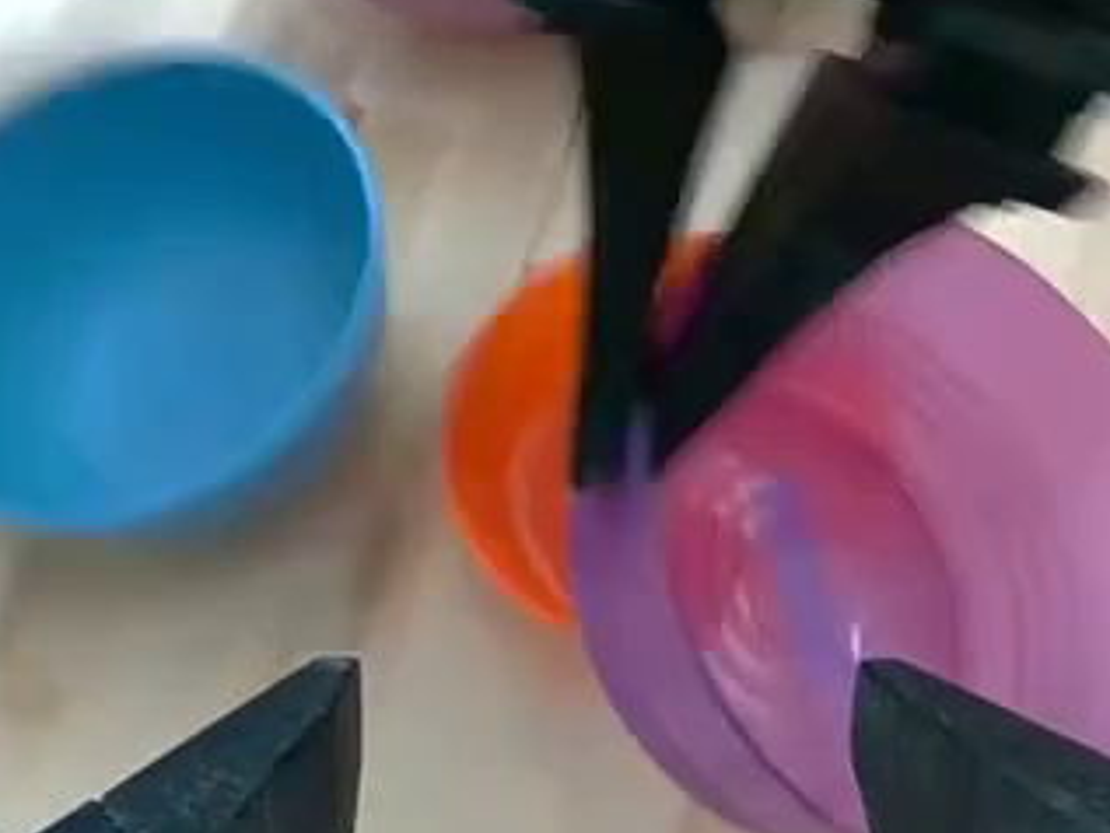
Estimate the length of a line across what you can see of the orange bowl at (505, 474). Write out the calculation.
Real size ≈ 8.7 cm
Edges: (505, 594), (516, 287)
Apparent size = sqrt((516 - 505)^2 + (594 - 287)^2) = 307 px
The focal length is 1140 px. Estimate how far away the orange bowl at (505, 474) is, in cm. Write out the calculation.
Depth = focal length * real size / apparent size = 1140 * 8.7 / 307 = 32.3 cm
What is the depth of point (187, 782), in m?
0.08
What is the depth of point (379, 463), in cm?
35.5
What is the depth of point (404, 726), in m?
0.32
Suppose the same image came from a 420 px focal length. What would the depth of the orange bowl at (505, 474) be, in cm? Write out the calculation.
Depth = focal length * real size / apparent size = 420 * 8.7 / 307 = 11.9 cm
